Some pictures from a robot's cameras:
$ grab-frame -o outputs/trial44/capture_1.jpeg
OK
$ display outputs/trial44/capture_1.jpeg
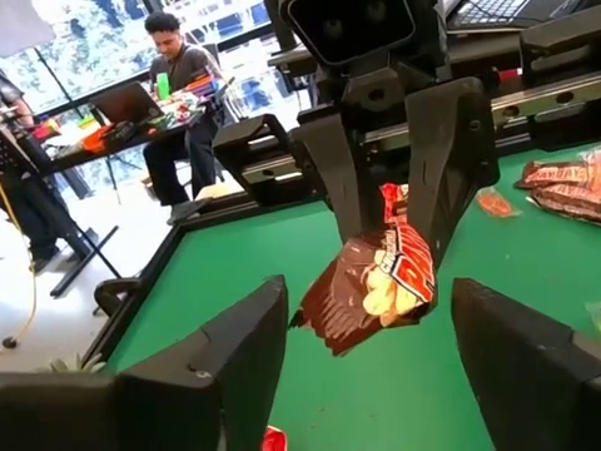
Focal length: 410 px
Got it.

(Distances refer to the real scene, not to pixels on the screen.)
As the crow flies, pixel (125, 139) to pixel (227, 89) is 24.4 inches.
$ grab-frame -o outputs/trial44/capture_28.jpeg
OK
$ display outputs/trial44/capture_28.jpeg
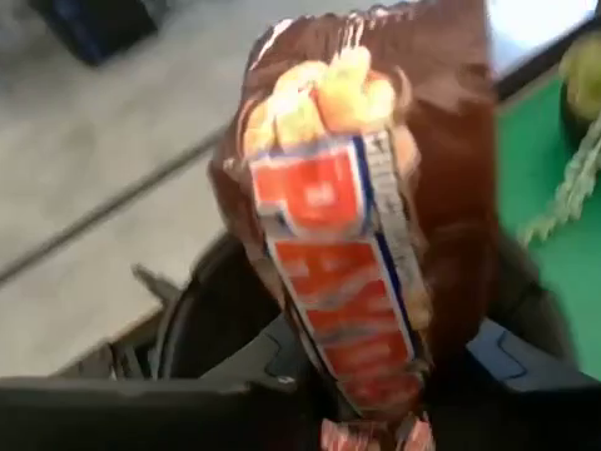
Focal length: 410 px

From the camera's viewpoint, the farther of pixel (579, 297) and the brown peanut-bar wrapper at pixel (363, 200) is pixel (579, 297).
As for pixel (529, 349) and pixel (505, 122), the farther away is pixel (505, 122).
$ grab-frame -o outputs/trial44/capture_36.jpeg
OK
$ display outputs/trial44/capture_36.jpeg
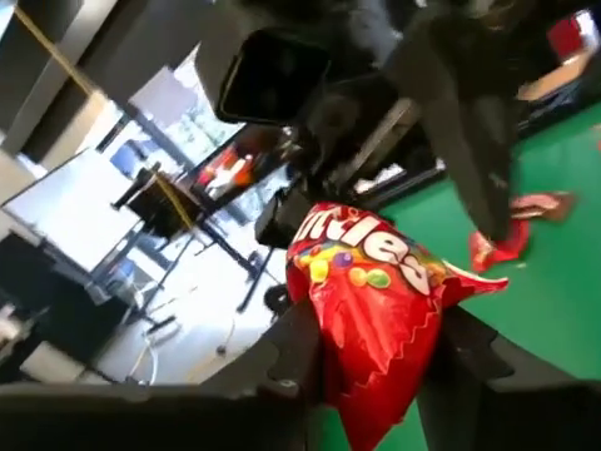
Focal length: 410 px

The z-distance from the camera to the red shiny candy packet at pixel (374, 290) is 3.3 inches.
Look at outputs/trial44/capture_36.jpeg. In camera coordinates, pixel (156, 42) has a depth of 132.8 inches.
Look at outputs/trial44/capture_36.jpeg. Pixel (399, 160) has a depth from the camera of 8.2 inches.
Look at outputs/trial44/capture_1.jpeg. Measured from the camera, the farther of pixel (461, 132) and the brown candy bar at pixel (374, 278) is pixel (461, 132).
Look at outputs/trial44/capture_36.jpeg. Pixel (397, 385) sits 2.9 inches from the camera.
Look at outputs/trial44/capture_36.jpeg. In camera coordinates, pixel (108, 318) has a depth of 159.8 inches.
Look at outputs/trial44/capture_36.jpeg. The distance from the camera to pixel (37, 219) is 139.9 inches.
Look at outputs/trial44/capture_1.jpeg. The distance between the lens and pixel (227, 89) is 88.6 inches.
